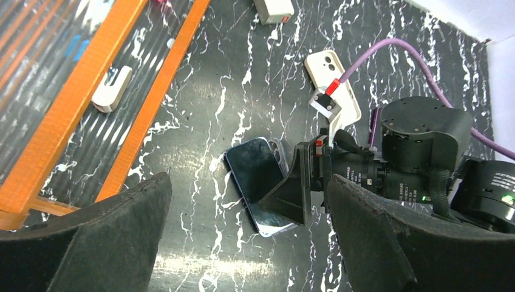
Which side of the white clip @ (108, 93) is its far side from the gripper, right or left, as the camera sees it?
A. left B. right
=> A.
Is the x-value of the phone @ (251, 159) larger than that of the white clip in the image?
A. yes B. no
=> A.
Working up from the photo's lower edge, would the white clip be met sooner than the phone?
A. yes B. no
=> B.
